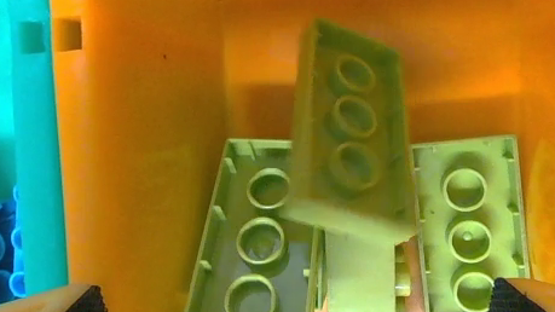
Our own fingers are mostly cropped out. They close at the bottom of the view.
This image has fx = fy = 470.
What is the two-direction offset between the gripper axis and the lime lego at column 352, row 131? Right: 13 millimeters, up: 23 millimeters.
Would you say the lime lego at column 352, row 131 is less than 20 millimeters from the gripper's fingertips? No.
